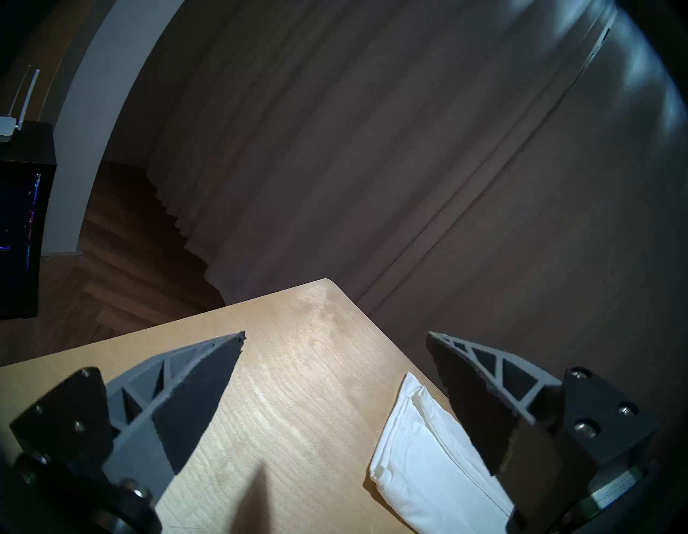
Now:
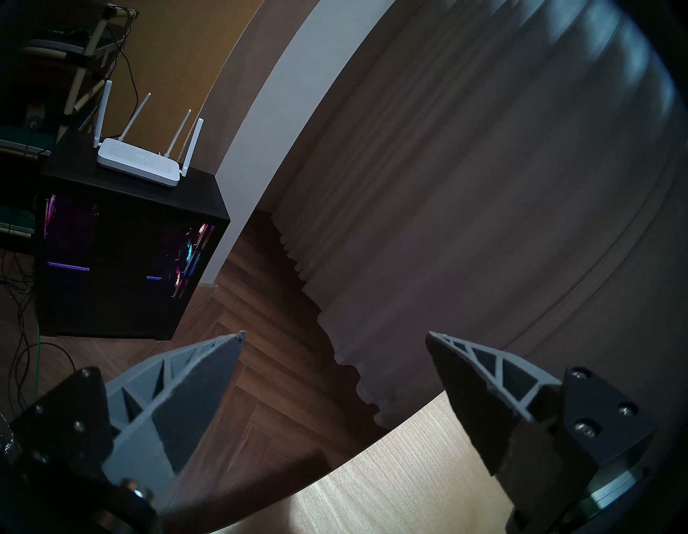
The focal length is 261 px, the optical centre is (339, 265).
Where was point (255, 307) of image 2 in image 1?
[127, 271]
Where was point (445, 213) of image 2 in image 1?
[319, 144]
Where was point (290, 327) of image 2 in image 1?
[172, 287]
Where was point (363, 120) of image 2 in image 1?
[234, 53]
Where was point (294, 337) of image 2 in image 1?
[177, 297]
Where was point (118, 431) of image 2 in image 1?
on the gripper
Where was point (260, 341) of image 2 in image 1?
[135, 306]
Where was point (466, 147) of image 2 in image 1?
[336, 74]
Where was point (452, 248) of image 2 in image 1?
[328, 181]
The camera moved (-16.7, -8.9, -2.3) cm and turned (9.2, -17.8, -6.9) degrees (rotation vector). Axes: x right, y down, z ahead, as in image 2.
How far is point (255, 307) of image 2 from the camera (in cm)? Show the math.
Match in image 1: (127, 271)
Lens distortion: too large to triangulate
Depth by eye: about 132.7 cm
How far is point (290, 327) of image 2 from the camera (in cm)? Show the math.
Match in image 1: (172, 287)
Lens distortion: too large to triangulate
Depth by eye: about 138.4 cm
